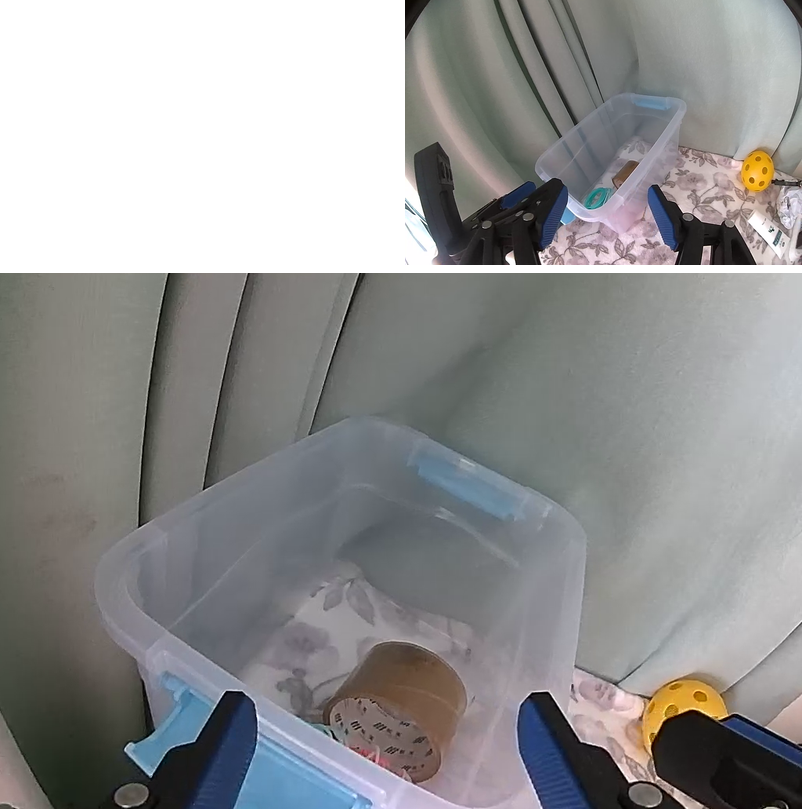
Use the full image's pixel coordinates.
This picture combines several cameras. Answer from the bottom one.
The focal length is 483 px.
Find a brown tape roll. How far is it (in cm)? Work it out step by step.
Pixel: (399, 708)
Edges: (348, 676), (455, 735)
Size in pixels = √((455 − 348)² + (735 − 676)²) = 122 px
Real size ≈ 7.9 cm
Distance from the camera = focal length × real size ÷ size in pixels = 483 × 7.9 ÷ 122 = 31.3 cm
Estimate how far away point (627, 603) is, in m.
0.41
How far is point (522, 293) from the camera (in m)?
0.30
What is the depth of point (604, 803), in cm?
7.4
